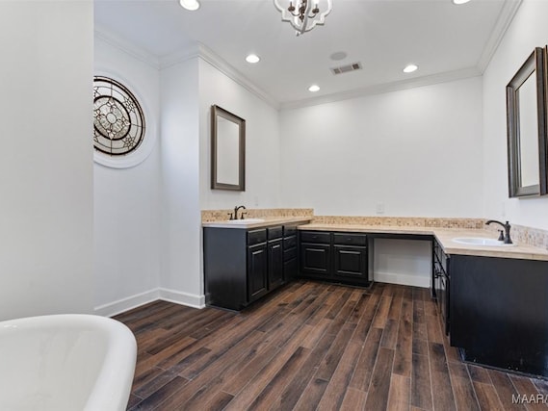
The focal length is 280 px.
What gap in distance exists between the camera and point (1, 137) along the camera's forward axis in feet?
3.84

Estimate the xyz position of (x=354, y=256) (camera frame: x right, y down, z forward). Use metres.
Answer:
(1.07, 0.68, 3.71)

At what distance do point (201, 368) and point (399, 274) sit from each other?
10.0 ft

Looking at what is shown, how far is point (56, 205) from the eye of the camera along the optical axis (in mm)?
1349

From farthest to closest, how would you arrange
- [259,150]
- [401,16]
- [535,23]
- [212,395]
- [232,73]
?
[259,150] > [232,73] > [401,16] > [535,23] > [212,395]

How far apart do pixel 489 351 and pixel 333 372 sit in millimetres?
1091

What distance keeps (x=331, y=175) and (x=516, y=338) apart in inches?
118

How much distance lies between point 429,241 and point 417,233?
40 cm

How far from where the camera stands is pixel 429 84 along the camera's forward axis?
3.84 m

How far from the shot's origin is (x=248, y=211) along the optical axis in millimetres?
3925

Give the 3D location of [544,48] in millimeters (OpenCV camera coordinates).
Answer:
(1791, -1041, 1885)

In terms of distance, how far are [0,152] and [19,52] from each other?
479 mm

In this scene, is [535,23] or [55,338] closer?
[55,338]

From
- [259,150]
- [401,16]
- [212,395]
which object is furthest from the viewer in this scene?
[259,150]

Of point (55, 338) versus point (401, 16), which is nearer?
point (55, 338)

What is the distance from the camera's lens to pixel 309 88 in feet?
13.6

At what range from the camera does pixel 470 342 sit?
1992 mm

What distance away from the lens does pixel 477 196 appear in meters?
3.59

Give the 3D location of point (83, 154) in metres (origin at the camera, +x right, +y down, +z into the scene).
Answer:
(-1.03, -0.28, 1.46)

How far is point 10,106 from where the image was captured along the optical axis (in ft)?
3.92

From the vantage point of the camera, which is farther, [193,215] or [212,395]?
[193,215]

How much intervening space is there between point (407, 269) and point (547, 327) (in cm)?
212

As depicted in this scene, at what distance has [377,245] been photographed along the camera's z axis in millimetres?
4091
